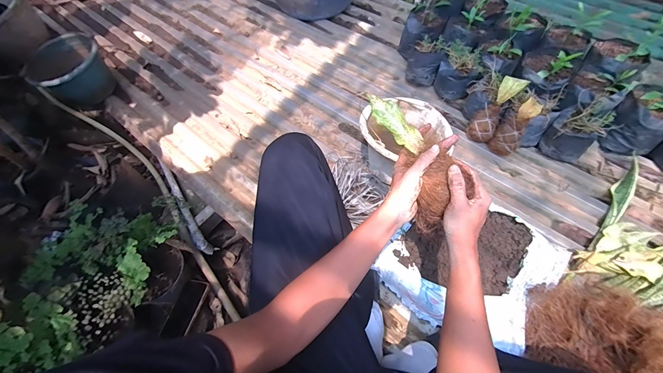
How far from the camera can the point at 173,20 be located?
1.341 metres

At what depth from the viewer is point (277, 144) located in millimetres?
527

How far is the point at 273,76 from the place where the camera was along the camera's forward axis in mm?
1153

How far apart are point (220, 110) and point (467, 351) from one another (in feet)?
3.395

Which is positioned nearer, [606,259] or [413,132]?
[413,132]

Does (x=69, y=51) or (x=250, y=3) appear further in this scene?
(x=250, y=3)

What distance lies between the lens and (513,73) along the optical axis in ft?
3.126

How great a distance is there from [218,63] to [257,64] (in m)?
0.169

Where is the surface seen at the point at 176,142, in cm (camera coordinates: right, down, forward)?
(-54.7, -15.4, 102.2)

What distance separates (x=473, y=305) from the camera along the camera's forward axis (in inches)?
15.55

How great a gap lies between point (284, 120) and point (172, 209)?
1.580 feet

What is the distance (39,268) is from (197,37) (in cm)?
105.9

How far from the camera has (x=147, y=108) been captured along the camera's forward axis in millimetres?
1089

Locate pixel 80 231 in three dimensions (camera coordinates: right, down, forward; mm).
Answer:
(-597, 106, 690)

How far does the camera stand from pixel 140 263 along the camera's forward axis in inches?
23.38

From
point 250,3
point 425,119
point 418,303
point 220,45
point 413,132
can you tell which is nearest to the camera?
point 413,132

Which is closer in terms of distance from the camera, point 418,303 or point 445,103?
point 418,303

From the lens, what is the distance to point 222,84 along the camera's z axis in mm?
1155

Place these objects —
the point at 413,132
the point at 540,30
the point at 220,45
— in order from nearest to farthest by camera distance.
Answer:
the point at 413,132 < the point at 540,30 < the point at 220,45

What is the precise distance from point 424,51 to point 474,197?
0.764 metres

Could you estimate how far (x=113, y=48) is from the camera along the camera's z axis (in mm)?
1223

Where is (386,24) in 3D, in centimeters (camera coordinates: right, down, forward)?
(25.0, -73.0, 130.9)

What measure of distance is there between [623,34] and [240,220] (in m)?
1.621
